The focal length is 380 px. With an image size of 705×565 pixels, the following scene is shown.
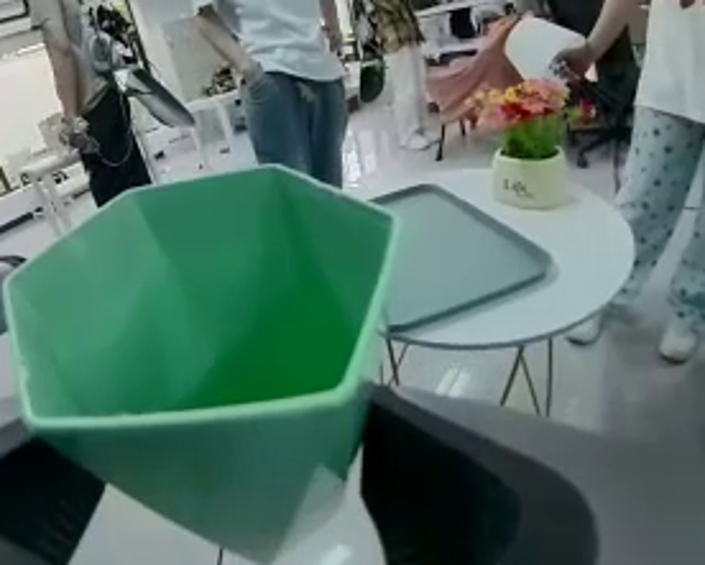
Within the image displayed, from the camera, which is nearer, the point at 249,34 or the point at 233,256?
the point at 233,256

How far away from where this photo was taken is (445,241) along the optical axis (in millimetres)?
579

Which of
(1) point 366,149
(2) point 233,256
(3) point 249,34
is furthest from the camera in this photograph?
(1) point 366,149

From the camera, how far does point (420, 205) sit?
2.262ft

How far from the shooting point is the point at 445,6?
303.5 cm

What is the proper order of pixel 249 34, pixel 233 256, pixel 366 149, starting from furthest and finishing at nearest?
1. pixel 366 149
2. pixel 249 34
3. pixel 233 256

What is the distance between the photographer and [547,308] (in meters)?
0.437

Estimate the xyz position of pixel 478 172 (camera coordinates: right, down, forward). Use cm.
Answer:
(25.9, -20.9, 77.6)

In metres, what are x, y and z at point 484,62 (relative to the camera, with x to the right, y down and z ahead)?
(0.831, -1.213, 2.078)

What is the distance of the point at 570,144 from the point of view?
240.3cm

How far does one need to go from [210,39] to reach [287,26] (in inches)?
8.77

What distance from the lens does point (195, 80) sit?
362.5 centimetres

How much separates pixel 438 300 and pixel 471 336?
6.6cm

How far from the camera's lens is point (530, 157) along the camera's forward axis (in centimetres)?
59.3

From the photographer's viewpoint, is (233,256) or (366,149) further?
(366,149)

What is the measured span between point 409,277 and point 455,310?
90 mm

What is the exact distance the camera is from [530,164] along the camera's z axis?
58.4 centimetres

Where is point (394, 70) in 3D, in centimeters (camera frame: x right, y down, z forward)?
(37.5, -149.1, 259.4)

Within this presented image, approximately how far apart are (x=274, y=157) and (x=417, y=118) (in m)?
2.097

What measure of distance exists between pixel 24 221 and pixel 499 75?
483.5 centimetres

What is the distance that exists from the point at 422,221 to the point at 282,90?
594 mm

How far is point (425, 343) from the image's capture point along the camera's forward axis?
429 mm
